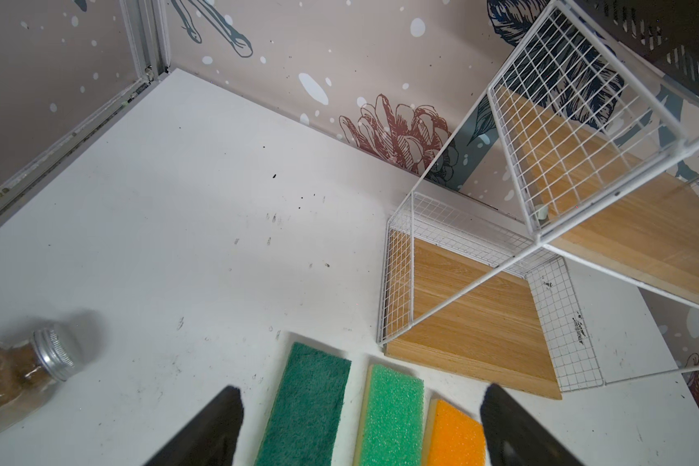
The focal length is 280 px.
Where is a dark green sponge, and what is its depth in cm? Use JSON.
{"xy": [294, 452], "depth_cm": 25.1}
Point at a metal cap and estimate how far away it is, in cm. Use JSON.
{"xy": [55, 344], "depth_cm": 20.9}
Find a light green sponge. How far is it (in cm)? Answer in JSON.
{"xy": [387, 457], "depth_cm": 28.1}
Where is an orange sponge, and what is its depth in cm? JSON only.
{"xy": [453, 448], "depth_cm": 31.2}
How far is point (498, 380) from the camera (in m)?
0.383
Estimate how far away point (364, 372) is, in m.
0.332
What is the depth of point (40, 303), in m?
0.253
